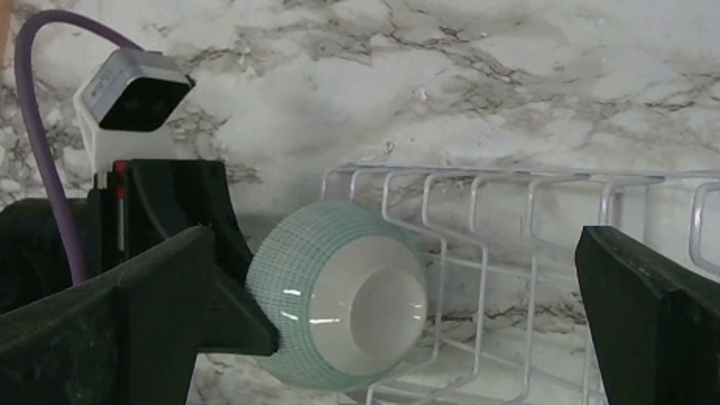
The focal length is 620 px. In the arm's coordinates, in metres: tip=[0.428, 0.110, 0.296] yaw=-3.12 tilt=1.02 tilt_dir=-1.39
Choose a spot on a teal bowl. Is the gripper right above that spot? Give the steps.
Teal bowl: pixel (335, 274)
Spot straight below the gripper: (510, 232)
Gap right in the picture ≈ -0.074 m
Gap up in the picture ≈ -0.019 m
Picture right, in the arm's axes = (cos(yaw), sin(yaw)) = (cos(-3.12), sin(-3.12)) = (-1.000, -0.022)
Picture up, in the arm's axes = (-sin(yaw), cos(yaw)) = (0.022, -1.000)
Move = gap right × picture right + gap up × picture up = -0.074 × (-1.000, -0.022) + (-0.019) × (0.022, -1.000) = (0.074, 0.021) m
New position = tip + move = (0.428, 0.110) + (0.074, 0.021) = (0.502, 0.131) m
Length of the move = √(0.074² + 0.021²) = 0.077 m
Lined up (within 0.02 m)? 0.077 ≥ 0.02, so no
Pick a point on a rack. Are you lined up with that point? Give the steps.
Rack: pixel (494, 231)
Spot straight below the gripper: (510, 232)
Gap right in the picture ≈ -0.010 m
Gap up in the picture ≈ 0.001 m
Picture right, in the arm's axes = (cos(yaw), sin(yaw)) = (cos(-3.12), sin(-3.12)) = (-1.000, -0.022)
Picture up, in the arm's axes = (-sin(yaw), cos(yaw)) = (0.022, -1.000)
Move = gap right × picture right + gap up × picture up = -0.010 × (-1.000, -0.022) + 0.001 × (0.022, -1.000) = (0.010, -0.001) m
New position = tip + move = (0.428, 0.110) + (0.010, -0.001) = (0.438, 0.109) m
Length of the move = √(0.010² + (-0.001)²) = 0.010 m
Lined up (within 0.02 m)? 0.010 < 0.02, so yes
